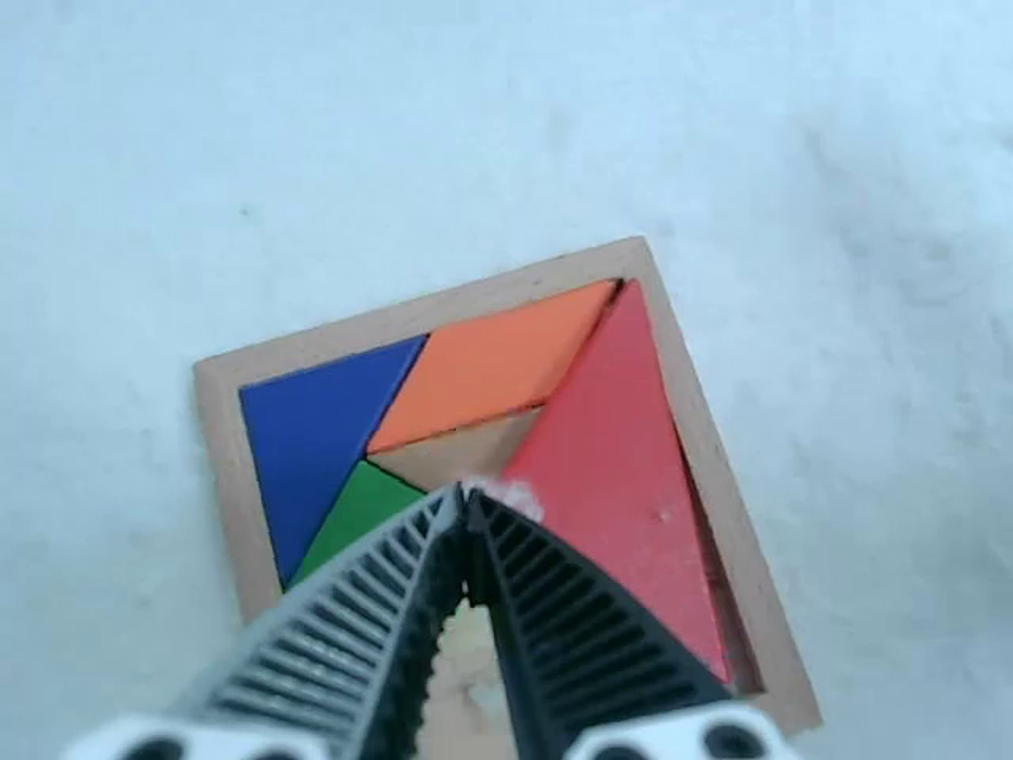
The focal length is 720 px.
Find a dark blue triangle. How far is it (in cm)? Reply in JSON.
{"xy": [314, 418], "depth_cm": 16.2}
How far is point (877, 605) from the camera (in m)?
0.165
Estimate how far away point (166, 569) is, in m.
0.163
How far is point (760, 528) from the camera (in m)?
0.167
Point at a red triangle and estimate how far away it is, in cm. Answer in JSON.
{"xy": [599, 458], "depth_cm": 16.1}
